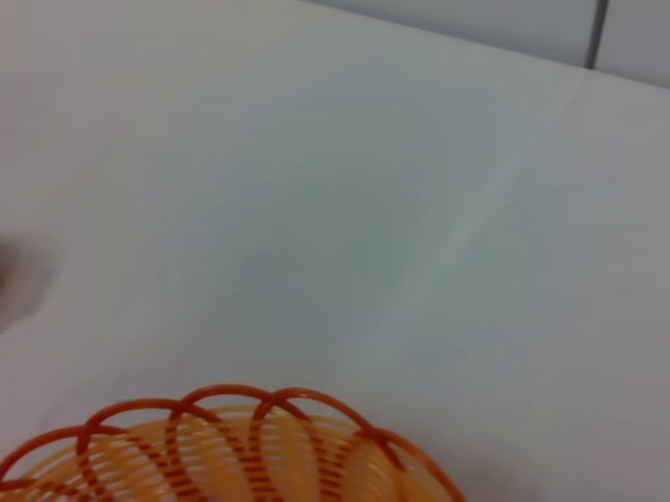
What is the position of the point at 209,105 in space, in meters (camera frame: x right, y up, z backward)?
(-0.080, 0.089, -0.384)

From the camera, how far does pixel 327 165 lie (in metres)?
0.341

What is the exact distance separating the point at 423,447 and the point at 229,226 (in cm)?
14.9

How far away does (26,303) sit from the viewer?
12.27 inches

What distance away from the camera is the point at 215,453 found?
9.06 inches

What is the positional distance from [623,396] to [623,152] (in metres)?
0.133

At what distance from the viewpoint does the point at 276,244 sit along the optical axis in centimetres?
31.3

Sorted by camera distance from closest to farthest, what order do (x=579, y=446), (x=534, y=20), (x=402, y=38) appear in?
(x=579, y=446), (x=534, y=20), (x=402, y=38)

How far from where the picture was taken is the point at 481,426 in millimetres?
245

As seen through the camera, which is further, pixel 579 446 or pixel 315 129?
pixel 315 129

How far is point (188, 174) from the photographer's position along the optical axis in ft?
1.151

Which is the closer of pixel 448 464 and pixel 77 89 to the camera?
pixel 448 464

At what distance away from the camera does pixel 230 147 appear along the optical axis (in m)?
0.359

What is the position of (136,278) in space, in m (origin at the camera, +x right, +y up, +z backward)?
(-0.101, -0.013, -0.312)

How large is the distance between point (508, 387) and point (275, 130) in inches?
7.70

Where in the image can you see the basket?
(220,450)

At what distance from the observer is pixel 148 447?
0.223 metres

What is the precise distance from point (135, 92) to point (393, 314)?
9.18 inches
